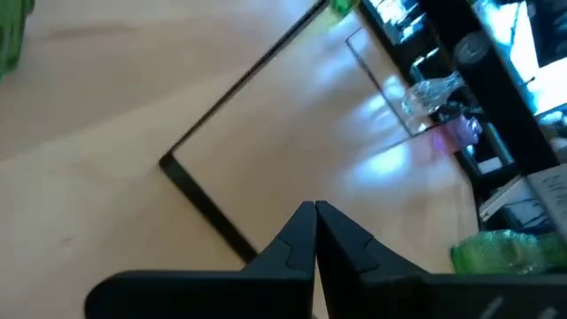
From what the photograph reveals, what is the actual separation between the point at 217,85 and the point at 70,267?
0.475 feet

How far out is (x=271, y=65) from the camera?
0.904ft

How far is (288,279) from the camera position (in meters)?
0.034

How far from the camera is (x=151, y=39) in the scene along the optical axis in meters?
0.187

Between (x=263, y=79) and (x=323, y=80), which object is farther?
(x=323, y=80)

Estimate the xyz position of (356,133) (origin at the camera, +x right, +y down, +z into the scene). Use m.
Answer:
(0.085, -0.035, 0.347)

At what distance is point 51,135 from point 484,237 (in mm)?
464

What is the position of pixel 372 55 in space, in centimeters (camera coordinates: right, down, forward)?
(16.3, -20.1, 53.8)

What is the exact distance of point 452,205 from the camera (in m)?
0.501

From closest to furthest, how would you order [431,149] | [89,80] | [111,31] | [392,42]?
[89,80] < [111,31] < [431,149] < [392,42]

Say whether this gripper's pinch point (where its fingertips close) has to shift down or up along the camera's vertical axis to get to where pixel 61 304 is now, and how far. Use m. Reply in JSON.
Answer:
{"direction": "down", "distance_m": 0.034}

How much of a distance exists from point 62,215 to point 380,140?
13.97 inches

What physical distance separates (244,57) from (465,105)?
22.09 inches

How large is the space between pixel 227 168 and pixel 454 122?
0.558m

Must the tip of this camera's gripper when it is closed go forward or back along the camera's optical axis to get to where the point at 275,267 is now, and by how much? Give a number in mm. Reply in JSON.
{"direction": "back", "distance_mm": 50}

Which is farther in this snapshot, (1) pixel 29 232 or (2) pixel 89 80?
(2) pixel 89 80

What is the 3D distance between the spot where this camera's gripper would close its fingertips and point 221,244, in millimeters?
75

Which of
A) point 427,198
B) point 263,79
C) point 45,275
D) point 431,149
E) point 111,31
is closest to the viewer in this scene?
point 45,275

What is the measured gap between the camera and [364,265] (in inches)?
2.39

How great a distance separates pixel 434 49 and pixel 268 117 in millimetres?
529

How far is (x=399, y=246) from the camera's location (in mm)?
305

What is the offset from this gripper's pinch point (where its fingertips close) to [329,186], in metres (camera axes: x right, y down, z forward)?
(0.029, 0.003, 0.151)

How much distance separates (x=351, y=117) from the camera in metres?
0.355

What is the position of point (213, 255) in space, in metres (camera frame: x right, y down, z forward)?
(-0.039, 0.051, 0.156)

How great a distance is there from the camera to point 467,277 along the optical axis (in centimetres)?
3.5

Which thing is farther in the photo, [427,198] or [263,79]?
[427,198]

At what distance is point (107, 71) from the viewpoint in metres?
0.156
